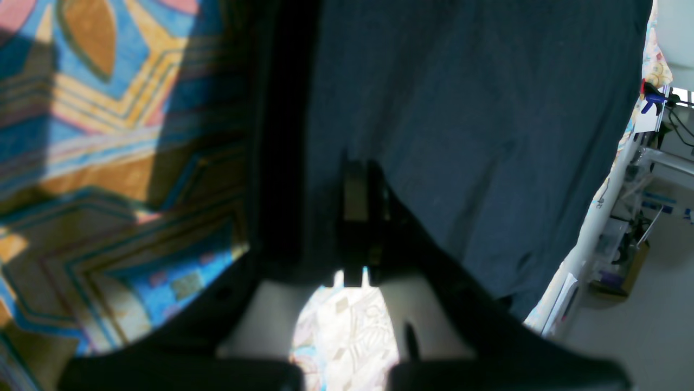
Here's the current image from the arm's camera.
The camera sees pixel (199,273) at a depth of 4.0 inches.
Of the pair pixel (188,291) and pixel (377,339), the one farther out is pixel (377,339).
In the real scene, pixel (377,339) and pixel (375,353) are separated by 0.5 inches, point to point.
